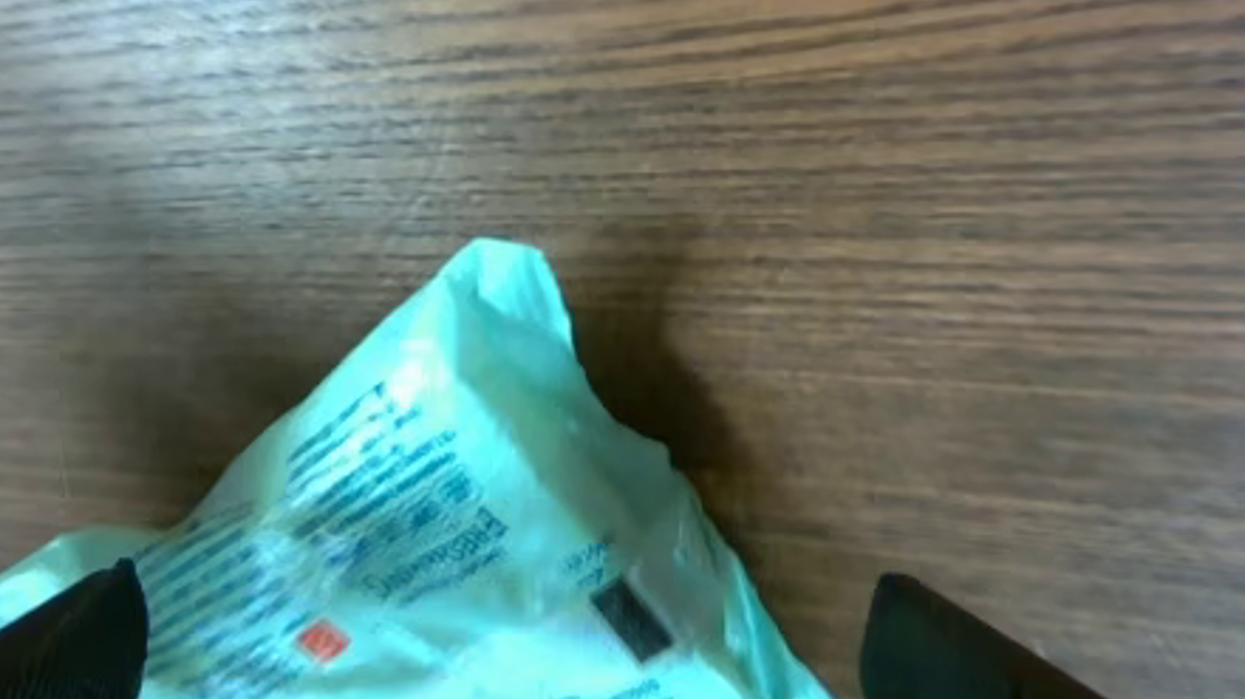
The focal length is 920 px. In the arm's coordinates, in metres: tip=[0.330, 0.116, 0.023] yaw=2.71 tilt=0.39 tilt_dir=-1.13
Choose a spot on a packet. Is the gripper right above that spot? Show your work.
Packet: at (459, 618)
Going straight down, the gripper lands at: (528, 572)
Gap right in the image ≈ -0.008 m
Gap up in the image ≈ -0.008 m
Image right, in the arm's axes = (cos(yaw), sin(yaw)) = (cos(2.71), sin(2.71)) = (-0.908, 0.418)
Image up, in the arm's axes = (-sin(yaw), cos(yaw)) = (-0.418, -0.908)
Move = gap right × image right + gap up × image up = -0.008 × (-0.908, 0.418) + (-0.008) × (-0.418, -0.908) = (0.011, 0.004) m
Target = tip + move = (0.330, 0.116) + (0.011, 0.004) = (0.341, 0.120) m
Distance to move = √(0.011² + 0.004²) = 0.012 m
Lined up (within 0.02 m)? 0.012 < 0.02, so yes
